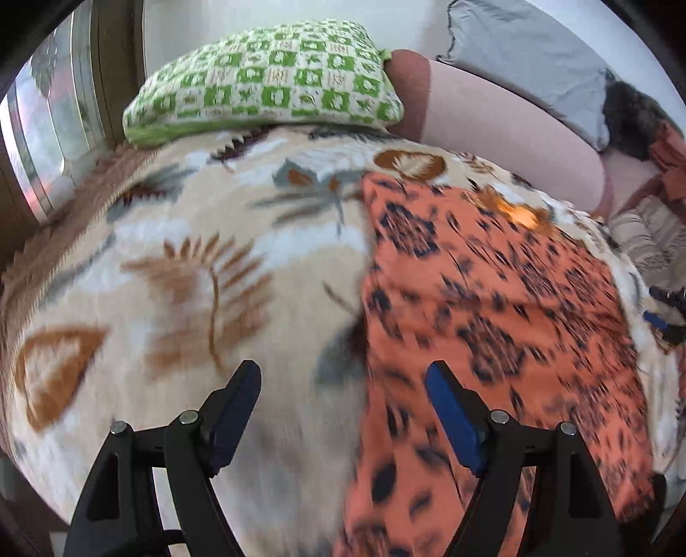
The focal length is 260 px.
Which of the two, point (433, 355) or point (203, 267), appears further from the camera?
point (203, 267)

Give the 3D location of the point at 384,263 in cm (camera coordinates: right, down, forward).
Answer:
(3.4, -2.5, 21.0)

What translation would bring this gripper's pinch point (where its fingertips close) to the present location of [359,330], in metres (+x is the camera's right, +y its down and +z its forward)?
(0.012, -0.008, 0.055)

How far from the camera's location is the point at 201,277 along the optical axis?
0.188 metres

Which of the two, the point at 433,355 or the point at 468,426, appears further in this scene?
the point at 433,355

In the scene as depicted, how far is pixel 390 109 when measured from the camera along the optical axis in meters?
0.362

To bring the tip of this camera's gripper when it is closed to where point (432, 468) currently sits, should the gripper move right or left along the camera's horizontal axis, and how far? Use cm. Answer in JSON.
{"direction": "right", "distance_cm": 5.1}

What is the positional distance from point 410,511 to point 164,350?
18.0cm

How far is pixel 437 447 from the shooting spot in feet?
0.415

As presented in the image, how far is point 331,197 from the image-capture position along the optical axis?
280mm

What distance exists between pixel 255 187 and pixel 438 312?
0.771 ft

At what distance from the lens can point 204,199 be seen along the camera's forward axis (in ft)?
0.829

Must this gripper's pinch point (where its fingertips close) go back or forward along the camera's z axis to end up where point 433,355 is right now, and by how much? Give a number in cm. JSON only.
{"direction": "forward", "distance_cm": 3.3}

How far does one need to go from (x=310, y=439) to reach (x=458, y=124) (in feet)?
2.003

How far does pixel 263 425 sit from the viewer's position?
12.9 centimetres

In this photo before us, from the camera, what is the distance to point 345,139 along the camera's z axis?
375 millimetres

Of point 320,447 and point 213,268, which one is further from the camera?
point 213,268

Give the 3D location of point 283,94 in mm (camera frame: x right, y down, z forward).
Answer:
(-92, -306, 312)

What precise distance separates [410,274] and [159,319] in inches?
7.72

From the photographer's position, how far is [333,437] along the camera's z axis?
5.32 inches

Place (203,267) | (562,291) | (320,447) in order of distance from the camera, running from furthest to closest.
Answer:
(562,291), (203,267), (320,447)

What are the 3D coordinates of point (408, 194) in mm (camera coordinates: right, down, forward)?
(77, -116, 286)

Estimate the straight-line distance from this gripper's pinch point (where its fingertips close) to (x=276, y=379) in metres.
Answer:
0.047

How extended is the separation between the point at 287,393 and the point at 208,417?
0.080 metres

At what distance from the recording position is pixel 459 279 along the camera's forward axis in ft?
0.679

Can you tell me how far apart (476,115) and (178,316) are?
64.2 cm

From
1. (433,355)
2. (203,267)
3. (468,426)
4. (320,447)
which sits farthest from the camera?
(203,267)
